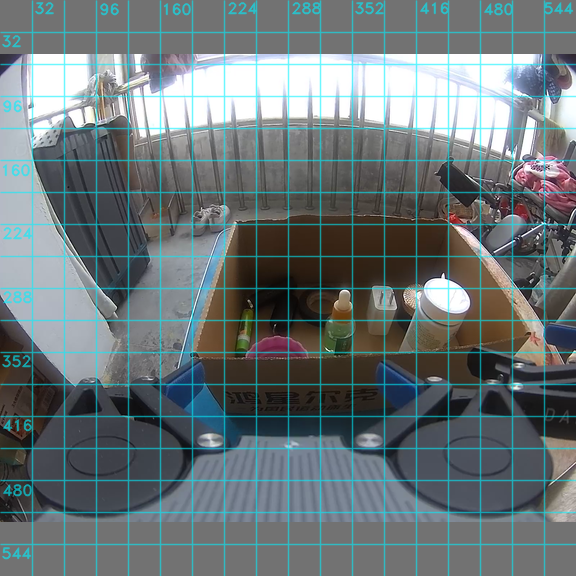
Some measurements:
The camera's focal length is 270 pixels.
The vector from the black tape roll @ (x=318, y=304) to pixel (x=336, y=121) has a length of 1464 mm.
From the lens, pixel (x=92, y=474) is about 38 mm away.
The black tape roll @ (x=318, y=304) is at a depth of 394 mm.
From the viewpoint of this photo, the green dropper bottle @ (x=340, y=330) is 287 mm away.
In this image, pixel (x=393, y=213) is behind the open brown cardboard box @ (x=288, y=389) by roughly 1451 mm.
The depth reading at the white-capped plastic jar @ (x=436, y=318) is 241 mm.
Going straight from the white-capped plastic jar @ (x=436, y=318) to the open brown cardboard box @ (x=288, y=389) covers 160 mm.
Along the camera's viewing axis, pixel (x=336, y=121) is 1359 mm out.
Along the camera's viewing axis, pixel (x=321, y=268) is 427 mm out.
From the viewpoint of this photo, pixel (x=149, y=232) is 1594 mm away.
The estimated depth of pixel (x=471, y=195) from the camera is 896 mm.
